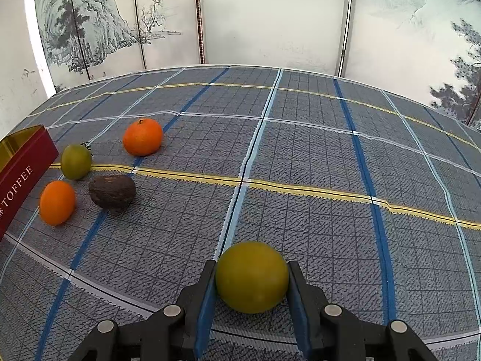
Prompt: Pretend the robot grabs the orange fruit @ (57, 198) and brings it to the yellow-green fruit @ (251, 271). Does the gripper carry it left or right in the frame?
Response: Right.

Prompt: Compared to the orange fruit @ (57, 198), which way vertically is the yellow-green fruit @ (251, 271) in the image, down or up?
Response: Down.

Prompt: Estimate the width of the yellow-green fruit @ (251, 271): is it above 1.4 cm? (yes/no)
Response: Yes.

